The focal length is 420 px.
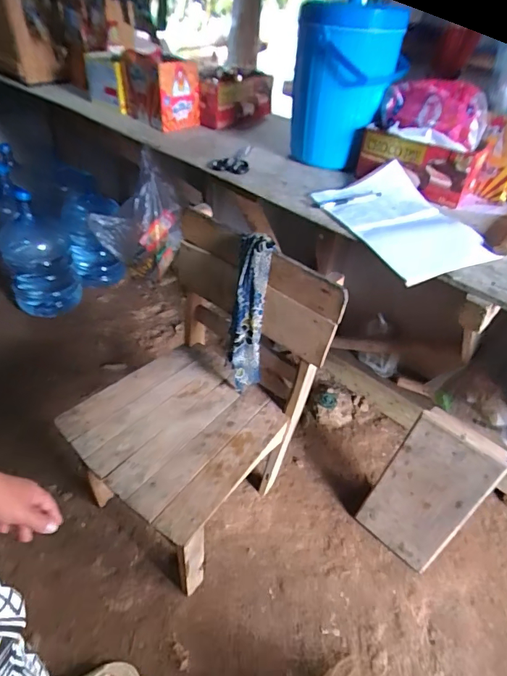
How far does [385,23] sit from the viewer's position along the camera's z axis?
837 mm

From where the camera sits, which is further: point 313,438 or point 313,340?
point 313,438

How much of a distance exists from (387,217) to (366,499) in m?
0.821

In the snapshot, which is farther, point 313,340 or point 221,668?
point 221,668

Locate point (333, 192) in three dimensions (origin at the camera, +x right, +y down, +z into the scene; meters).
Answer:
(0.169, -0.308, 0.893)

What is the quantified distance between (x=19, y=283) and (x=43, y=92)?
75.2 cm

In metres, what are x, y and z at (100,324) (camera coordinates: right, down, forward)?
(-0.674, -0.060, 1.824)

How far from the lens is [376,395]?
1.517m

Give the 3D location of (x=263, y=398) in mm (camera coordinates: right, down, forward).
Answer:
(23, 147, 1019)

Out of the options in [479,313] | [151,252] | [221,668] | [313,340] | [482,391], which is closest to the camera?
[479,313]

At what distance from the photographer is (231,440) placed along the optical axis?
0.923 meters

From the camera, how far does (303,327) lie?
0.806 m

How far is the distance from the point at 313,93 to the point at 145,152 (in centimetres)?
46.8

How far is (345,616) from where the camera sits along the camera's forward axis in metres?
1.050

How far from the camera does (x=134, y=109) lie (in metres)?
1.252

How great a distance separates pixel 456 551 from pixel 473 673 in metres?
0.279

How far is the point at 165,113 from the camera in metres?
1.151

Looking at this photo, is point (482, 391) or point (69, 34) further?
point (69, 34)

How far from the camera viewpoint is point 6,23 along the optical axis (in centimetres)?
141.0

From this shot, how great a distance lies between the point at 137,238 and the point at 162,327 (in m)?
0.710

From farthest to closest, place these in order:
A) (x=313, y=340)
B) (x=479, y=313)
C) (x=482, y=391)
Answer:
(x=482, y=391), (x=313, y=340), (x=479, y=313)

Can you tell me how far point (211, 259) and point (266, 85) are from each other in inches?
24.47

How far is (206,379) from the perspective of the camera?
104.0 cm
